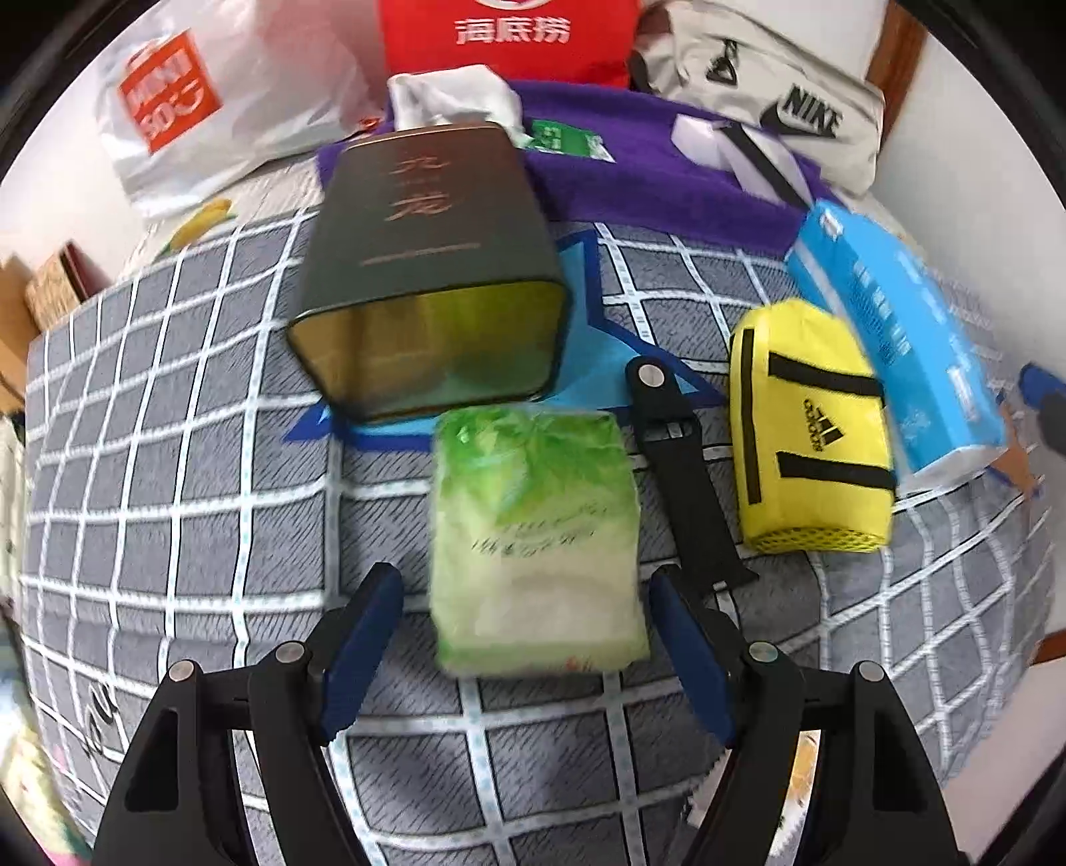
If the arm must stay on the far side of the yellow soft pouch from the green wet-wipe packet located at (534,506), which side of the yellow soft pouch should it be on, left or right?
right

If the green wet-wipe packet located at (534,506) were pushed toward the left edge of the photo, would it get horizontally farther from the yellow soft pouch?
yes

